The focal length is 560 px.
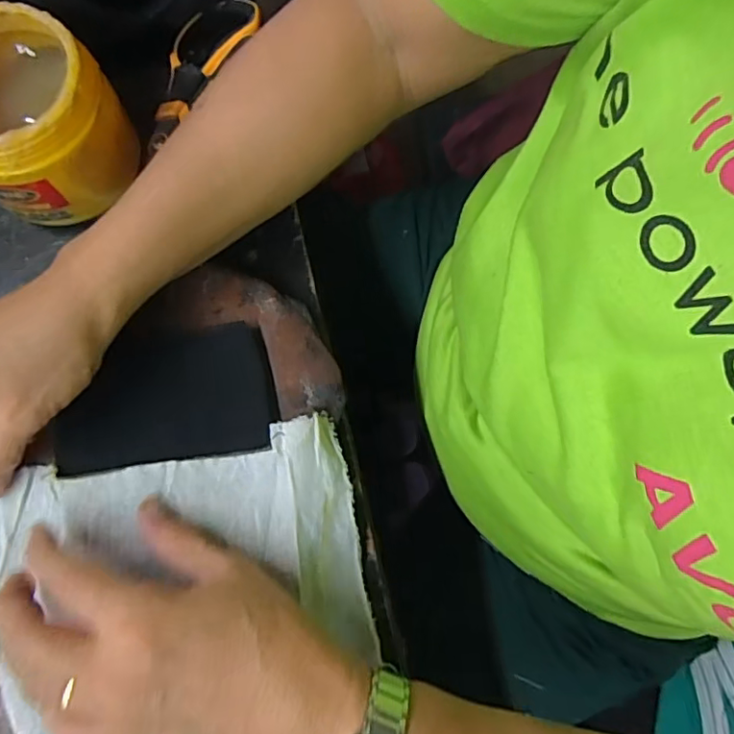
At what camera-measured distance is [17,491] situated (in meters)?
0.296

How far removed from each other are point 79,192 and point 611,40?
281 mm

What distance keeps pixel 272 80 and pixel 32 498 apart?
0.248m

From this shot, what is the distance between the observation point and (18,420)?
0.257 meters

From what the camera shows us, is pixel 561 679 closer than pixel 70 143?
No

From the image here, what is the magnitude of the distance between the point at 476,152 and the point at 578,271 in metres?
0.411

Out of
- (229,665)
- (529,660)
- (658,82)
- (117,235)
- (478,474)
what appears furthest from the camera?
(529,660)

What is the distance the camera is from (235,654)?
23.4cm

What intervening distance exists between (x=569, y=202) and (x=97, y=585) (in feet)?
0.822

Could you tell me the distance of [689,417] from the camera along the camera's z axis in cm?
21.0

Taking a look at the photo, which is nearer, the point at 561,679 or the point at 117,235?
the point at 117,235

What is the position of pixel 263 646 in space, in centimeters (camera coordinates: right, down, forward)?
(-4.2, 11.3, 23.7)

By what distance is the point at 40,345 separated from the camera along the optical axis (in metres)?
0.247

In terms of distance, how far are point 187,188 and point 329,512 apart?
0.587 feet

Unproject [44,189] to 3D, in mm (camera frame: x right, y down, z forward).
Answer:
(-176, -97, 300)

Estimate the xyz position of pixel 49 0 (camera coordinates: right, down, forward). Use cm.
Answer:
(-18.2, -21.0, 30.5)

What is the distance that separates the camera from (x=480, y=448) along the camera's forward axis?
1.154 feet

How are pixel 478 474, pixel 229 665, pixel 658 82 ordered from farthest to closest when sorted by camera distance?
1. pixel 478 474
2. pixel 229 665
3. pixel 658 82

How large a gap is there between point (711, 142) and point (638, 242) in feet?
0.140

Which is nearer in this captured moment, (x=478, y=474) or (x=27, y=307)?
(x=27, y=307)

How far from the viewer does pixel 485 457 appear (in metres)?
0.352

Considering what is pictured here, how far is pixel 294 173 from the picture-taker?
11.77 inches

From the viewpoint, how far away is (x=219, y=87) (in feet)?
0.885
